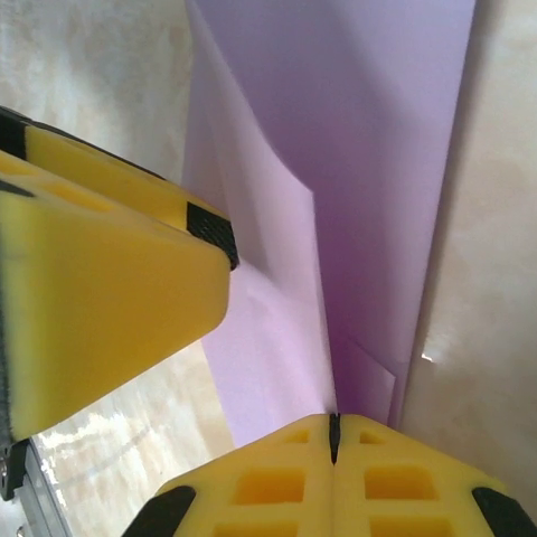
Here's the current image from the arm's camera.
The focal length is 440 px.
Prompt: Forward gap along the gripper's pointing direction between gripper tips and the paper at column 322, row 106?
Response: 4.1 centimeters

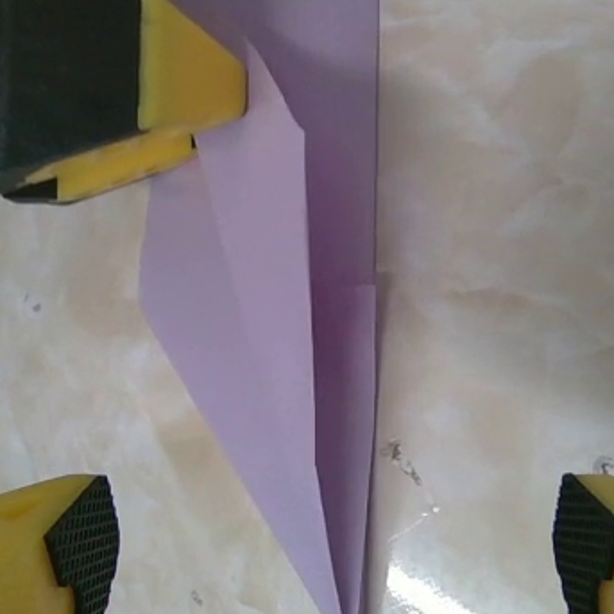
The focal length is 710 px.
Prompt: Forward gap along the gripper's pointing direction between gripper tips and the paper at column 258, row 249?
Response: 11.7 centimeters

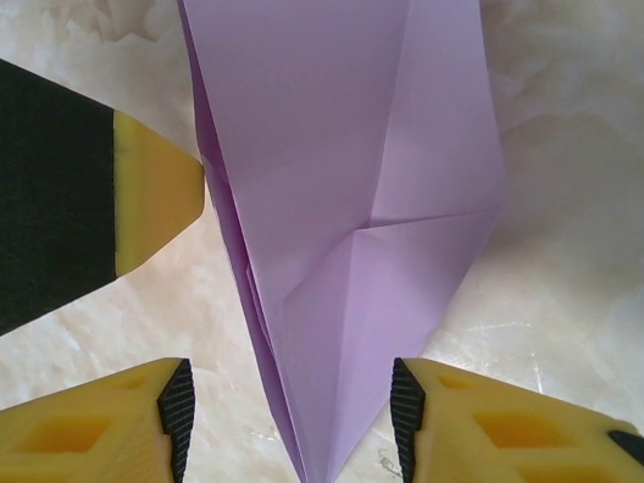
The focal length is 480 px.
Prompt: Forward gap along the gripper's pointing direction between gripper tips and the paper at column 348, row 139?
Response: 6.9 centimeters

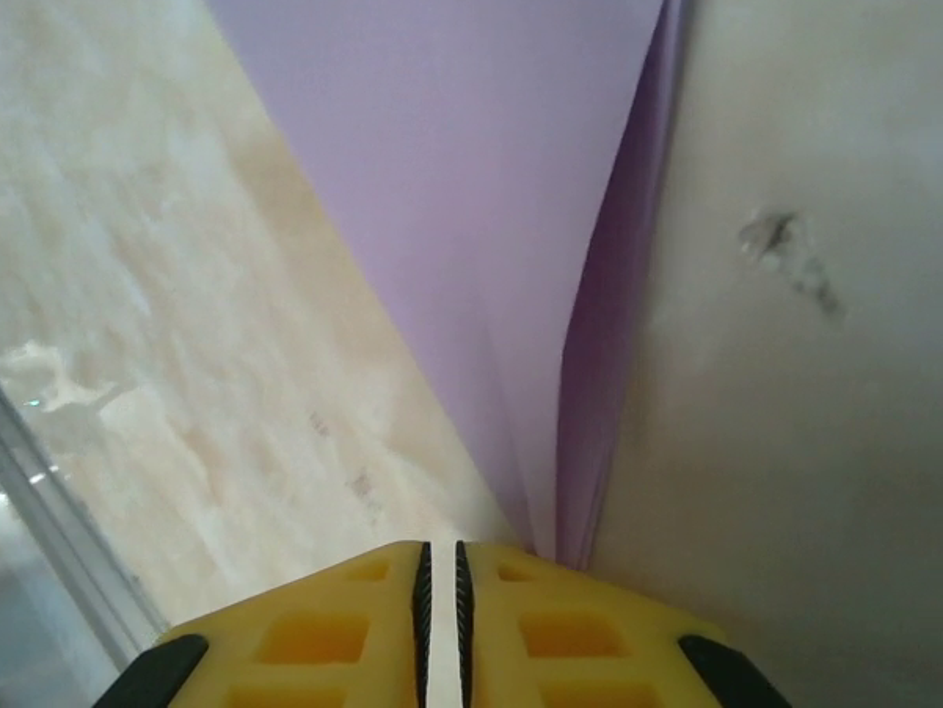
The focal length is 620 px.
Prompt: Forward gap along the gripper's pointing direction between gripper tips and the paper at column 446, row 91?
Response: 1.6 centimeters

